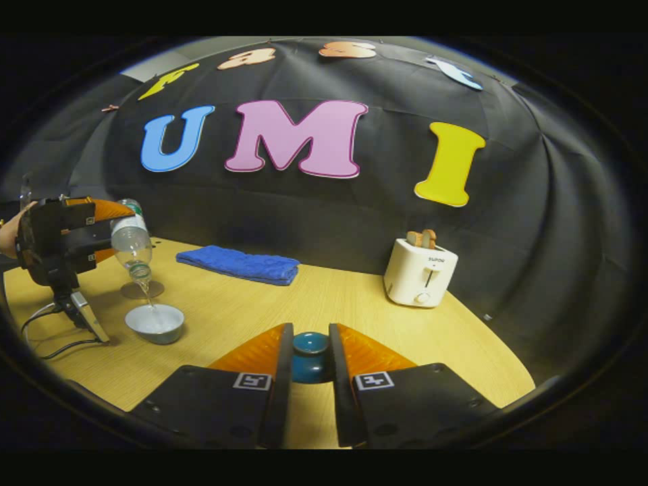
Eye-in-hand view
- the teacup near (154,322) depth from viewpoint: 18 centimetres
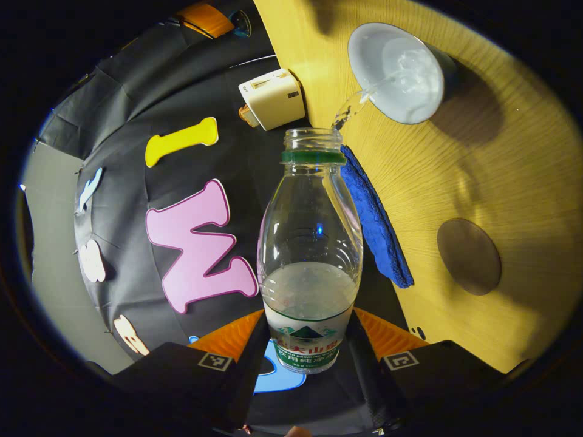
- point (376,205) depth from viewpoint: 34 centimetres
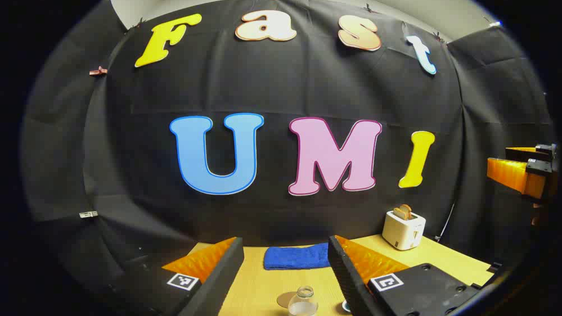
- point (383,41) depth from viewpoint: 60 centimetres
